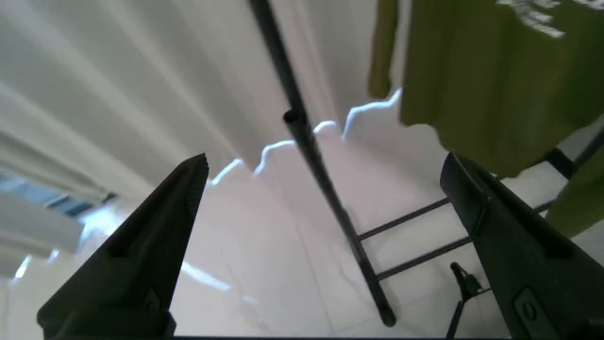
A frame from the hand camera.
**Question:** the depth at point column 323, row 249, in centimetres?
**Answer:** Roughly 106.3 cm

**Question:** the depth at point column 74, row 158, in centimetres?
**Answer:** Roughly 109.9 cm

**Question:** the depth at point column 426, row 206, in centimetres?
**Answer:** Roughly 103.5 cm

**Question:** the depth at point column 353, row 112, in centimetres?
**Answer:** Roughly 131.2 cm

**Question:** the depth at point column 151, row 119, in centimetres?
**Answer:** Roughly 104.1 cm

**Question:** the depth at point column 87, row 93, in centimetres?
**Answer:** Roughly 91.7 cm

